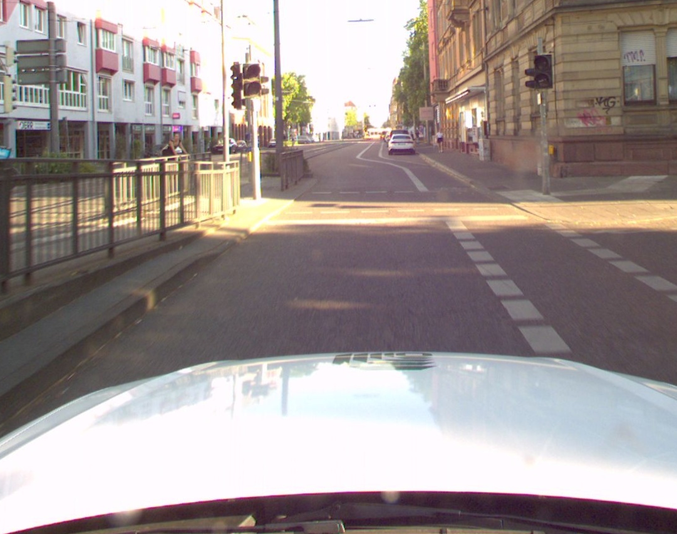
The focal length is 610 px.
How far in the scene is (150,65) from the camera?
1942 inches

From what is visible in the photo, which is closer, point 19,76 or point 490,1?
point 490,1

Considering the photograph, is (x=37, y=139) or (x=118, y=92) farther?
(x=118, y=92)

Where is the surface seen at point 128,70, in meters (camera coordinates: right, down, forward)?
(-16.44, -15.09, 46.54)

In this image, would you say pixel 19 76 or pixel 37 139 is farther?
pixel 37 139

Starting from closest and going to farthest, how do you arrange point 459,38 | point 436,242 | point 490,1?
point 436,242 → point 490,1 → point 459,38

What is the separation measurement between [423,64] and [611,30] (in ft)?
160

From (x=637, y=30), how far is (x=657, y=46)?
69 centimetres

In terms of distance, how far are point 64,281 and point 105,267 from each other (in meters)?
0.76

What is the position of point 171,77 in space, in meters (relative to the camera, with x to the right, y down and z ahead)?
(-15.21, -17.00, 54.23)

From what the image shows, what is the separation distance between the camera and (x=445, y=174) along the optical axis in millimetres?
21567

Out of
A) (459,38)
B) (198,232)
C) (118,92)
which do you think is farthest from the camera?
(118,92)

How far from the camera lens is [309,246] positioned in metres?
8.10

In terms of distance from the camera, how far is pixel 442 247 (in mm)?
7665

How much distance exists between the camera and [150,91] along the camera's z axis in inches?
2029

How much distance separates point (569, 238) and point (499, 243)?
97cm

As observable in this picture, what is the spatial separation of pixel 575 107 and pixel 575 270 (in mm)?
11501

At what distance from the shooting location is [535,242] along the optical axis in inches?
308

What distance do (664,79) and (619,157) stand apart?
7.95 ft

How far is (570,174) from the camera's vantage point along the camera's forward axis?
53.8ft

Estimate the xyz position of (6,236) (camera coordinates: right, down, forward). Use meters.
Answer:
(-2.35, -0.24, 4.55)

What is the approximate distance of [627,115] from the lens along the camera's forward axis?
15.3 metres

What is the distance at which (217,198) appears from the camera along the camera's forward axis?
1001cm
